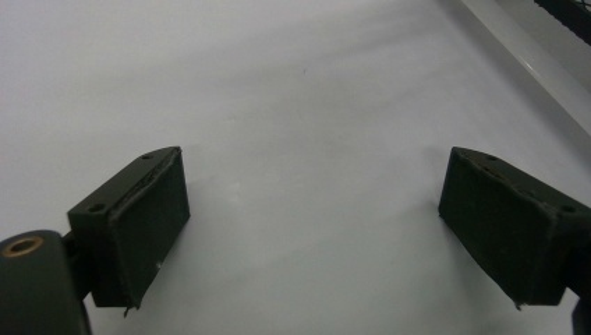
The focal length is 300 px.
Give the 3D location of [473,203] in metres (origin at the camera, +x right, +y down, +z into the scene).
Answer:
(0.053, 0.011, 0.090)

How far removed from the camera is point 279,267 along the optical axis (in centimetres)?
12.4

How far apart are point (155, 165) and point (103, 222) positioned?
25 mm

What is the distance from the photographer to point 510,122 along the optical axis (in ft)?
0.499

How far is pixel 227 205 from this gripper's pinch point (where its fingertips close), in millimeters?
48

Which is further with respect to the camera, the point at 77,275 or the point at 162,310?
the point at 162,310

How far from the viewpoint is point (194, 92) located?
157 millimetres

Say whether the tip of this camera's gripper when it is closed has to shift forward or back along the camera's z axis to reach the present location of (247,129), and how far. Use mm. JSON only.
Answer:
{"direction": "forward", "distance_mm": 41}

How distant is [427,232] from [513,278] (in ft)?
0.126

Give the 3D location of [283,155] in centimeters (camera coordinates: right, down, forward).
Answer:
(-0.6, -0.6, 14.3)

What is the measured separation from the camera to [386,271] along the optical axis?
124 millimetres

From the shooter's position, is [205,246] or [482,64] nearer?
[205,246]

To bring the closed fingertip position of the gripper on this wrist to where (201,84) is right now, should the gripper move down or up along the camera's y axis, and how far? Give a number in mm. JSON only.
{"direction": "up", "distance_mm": 39}

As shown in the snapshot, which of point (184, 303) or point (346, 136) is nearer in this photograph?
point (184, 303)

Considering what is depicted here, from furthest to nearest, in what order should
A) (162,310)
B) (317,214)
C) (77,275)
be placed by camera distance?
(317,214) → (162,310) → (77,275)

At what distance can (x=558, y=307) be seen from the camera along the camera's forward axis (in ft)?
0.319

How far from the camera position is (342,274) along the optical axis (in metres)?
0.123

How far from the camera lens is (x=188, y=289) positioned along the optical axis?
9.8cm

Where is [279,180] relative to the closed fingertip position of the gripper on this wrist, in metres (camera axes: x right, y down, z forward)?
(-0.012, 0.011, 0.031)

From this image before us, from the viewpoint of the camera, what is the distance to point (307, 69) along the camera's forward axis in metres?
0.163

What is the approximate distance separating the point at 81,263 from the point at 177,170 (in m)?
0.037

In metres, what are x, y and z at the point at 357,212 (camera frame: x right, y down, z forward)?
(0.027, 0.020, 0.133)

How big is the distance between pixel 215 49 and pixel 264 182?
84 millimetres

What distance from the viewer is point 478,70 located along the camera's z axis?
0.165 m

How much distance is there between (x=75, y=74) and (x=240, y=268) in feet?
0.449

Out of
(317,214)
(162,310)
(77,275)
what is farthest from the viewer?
(317,214)

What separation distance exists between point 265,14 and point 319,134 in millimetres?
86
